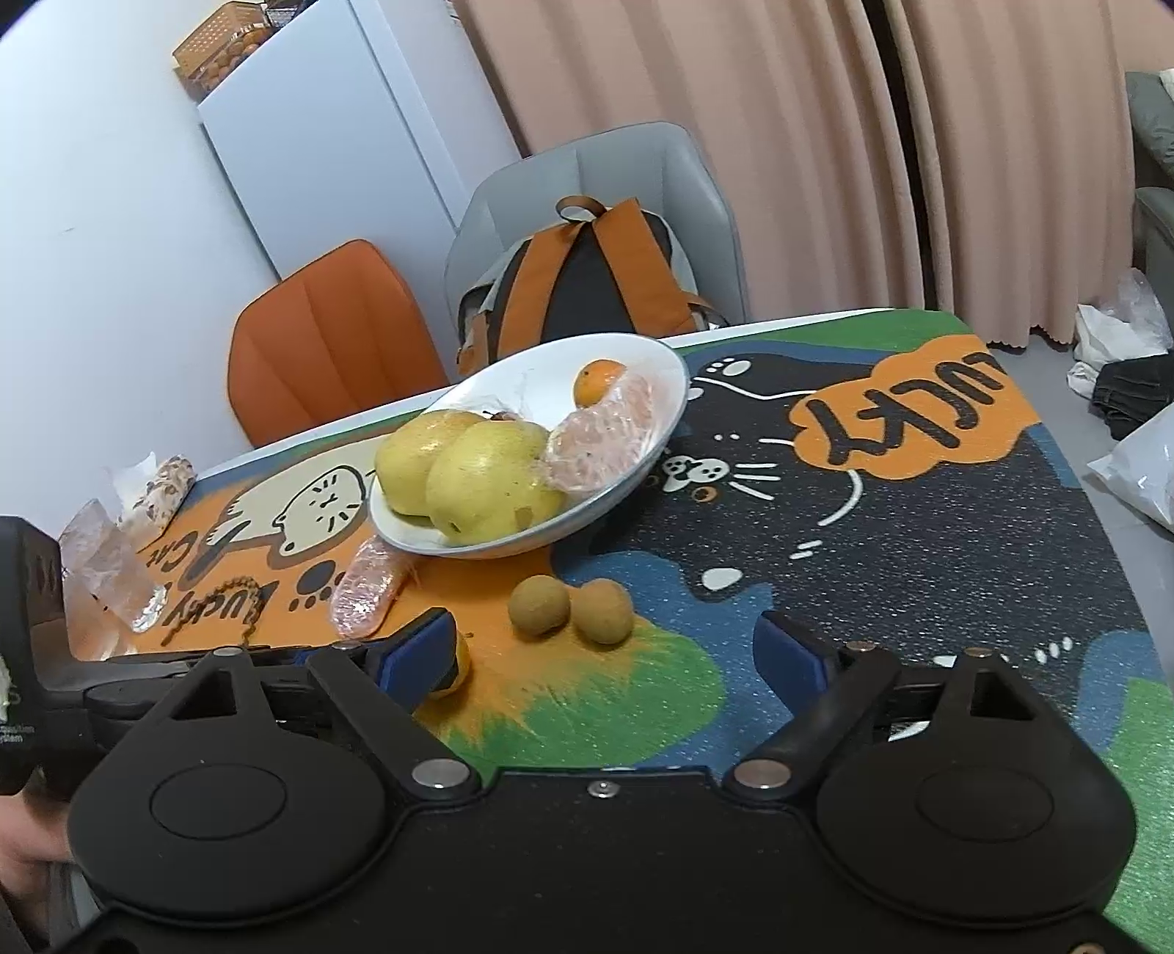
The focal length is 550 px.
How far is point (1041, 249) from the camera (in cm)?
110.0
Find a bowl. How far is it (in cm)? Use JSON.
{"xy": [532, 382], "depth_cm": 39.6}
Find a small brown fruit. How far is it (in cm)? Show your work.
Position in the image: (601, 607)
Opposite edges: (602, 578), (602, 643)
Span in pixels = 643 - 578 = 65 px
Physical span ~ 2.8 cm
Depth = focal length * physical span / span in pixels = 550 * 2.8 / 65 = 23.7 cm
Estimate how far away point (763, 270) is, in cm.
138.0
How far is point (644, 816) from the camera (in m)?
0.051
